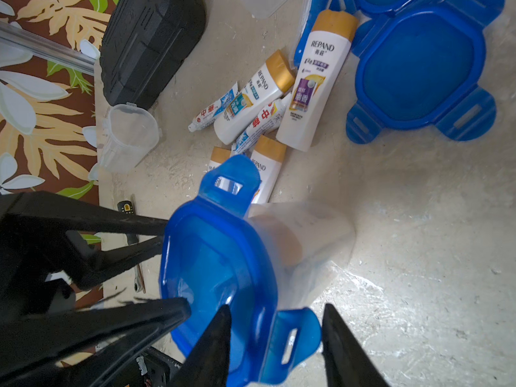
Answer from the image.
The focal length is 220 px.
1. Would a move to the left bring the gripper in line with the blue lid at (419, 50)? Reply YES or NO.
NO
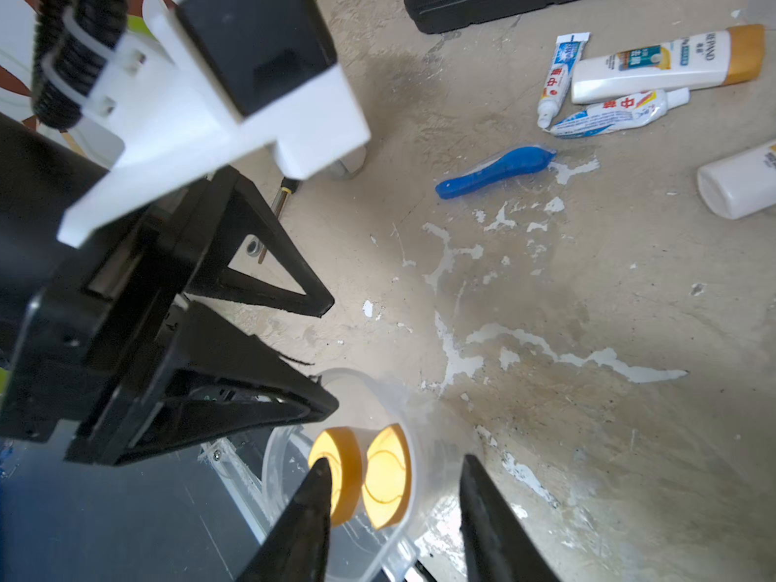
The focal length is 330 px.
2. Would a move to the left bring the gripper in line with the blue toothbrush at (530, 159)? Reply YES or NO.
NO
